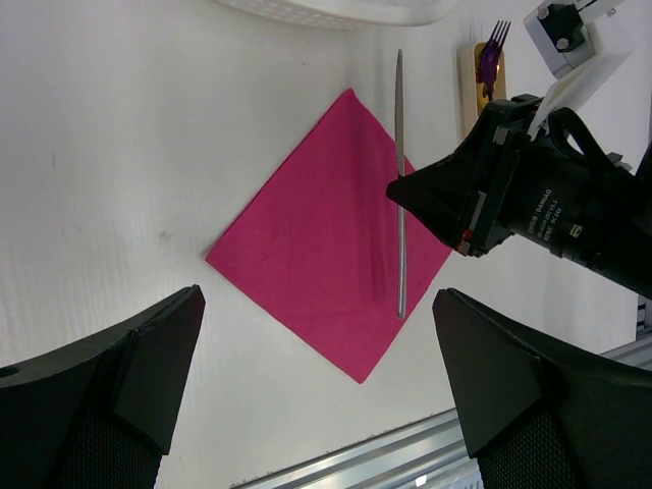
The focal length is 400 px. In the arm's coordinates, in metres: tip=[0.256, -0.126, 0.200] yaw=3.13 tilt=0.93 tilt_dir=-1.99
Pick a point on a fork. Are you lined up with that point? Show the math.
Fork: pixel (490, 56)
Where the gripper would land if lowered vertically: (208, 258)
Offset right in the image ≈ 0.274 m
Offset up in the image ≈ 0.197 m
Image right, in the arm's axes = (cos(yaw), sin(yaw)) = (cos(3.13), sin(3.13)) = (-1.000, 0.012)
Image up, in the arm's axes = (-sin(yaw), cos(yaw)) = (-0.012, -1.000)
Move = offset right · image right + offset up · image up = 0.274 · (-1.000, 0.012) + 0.197 · (-0.012, -1.000) = (-0.276, -0.194) m
New position = tip + move = (0.256, -0.126) + (-0.276, -0.194) = (-0.020, -0.320) m
Distance to move = √((-0.276)² + (-0.194)²) = 0.337 m
Lined up (within 0.02 m)? 0.337 ≥ 0.02, so no
